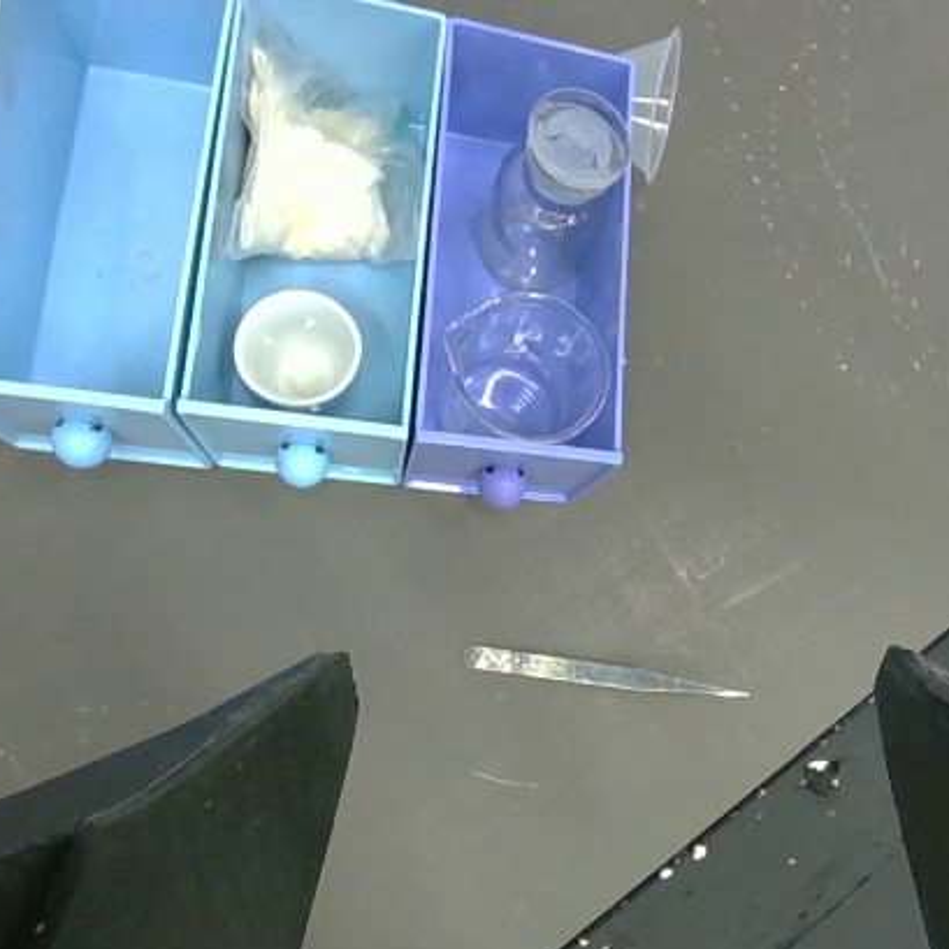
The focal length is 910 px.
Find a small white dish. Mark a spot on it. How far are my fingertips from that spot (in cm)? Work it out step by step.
Where the fingertips would meet: at (611, 675), depth ≈ 14.9 cm
Small white dish: at (298, 346), depth ≈ 34.3 cm
Ahead = object depth - fingertip depth = 34.3 - 14.9 = 19.4 cm
Right of the fingertips ≈ -11.8 cm
Down from the fingertips ≈ -9.9 cm
Straight-line distance = sqrt(ahead^2 + right^2 + down^2) = sqrt(19.4^2 + (-11.8)^2 + (-9.9)^2) = 24.8 cm
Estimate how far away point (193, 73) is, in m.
0.369
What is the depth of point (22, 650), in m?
0.335
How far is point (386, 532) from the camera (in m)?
0.376
